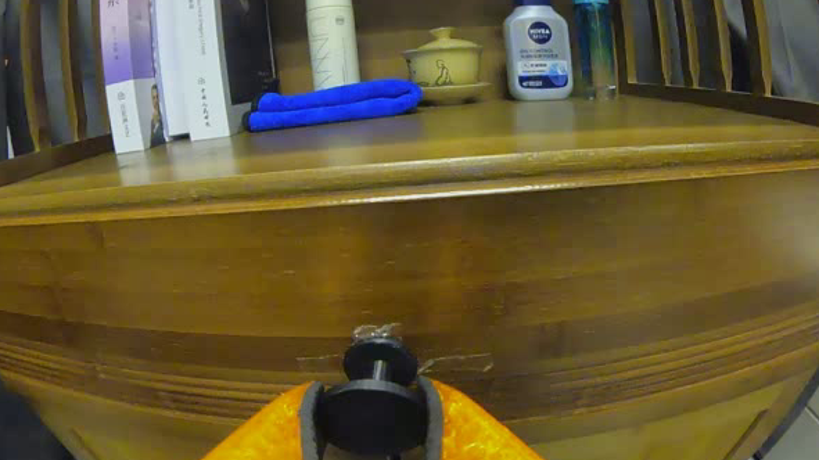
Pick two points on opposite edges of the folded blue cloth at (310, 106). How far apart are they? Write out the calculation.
True size ~ 13.3 cm
Endpoints: (248, 114), (422, 93)
Size in the image = sqrt((422 - 248)**2 + (114 - 93)**2) = 175 px
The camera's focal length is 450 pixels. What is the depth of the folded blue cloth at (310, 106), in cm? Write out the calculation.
Distance = focal length * true size / size in the image = 450 * 13.3 / 175 = 34.2 cm
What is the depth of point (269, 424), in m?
0.114
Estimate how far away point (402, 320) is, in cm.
15.8
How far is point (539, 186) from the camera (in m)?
0.141
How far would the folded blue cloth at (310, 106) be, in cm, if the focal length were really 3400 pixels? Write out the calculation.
Distance = focal length * true size / size in the image = 3400 * 13.3 / 175 = 258.4 cm
